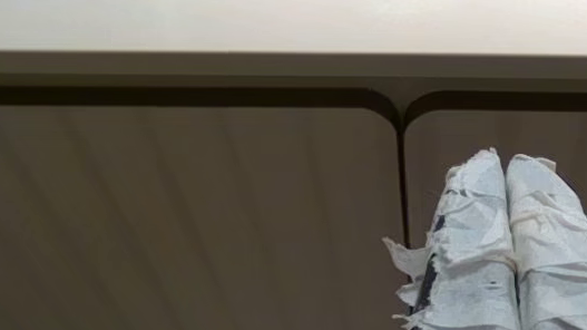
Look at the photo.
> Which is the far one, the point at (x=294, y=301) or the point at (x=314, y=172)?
point at (x=294, y=301)
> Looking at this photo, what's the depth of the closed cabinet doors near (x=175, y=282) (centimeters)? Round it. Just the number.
53
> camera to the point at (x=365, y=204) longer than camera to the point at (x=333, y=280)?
No.
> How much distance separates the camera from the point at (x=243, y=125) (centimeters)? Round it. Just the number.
40
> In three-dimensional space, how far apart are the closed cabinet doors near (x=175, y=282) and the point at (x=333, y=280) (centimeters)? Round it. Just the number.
11
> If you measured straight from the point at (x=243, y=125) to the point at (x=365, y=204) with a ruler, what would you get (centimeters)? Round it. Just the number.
9
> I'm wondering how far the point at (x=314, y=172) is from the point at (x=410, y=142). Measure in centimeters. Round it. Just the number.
6
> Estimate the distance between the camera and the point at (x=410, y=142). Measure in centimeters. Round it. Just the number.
39
